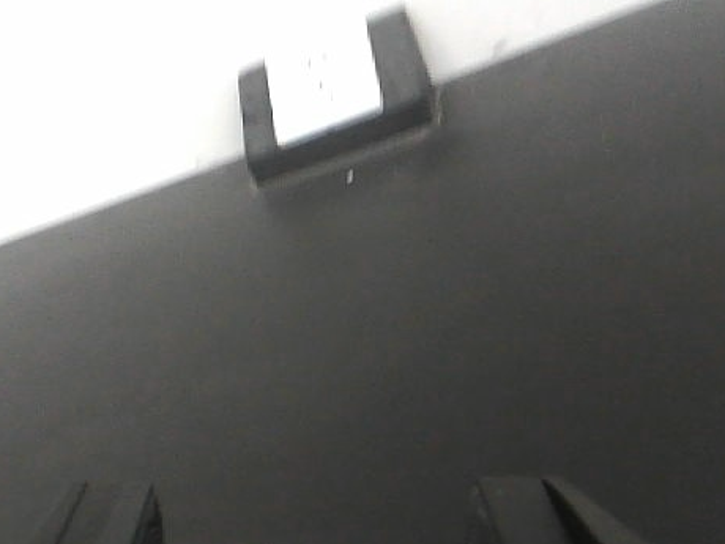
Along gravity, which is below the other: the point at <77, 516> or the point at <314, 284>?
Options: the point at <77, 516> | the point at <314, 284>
the point at <314, 284>
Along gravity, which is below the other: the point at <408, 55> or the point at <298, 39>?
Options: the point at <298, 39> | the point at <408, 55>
the point at <408, 55>
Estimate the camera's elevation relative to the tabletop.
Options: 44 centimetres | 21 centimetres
21 centimetres
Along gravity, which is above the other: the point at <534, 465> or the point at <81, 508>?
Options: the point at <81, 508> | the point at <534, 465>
the point at <81, 508>
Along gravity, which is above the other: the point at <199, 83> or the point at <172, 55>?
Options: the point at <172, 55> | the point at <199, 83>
the point at <172, 55>
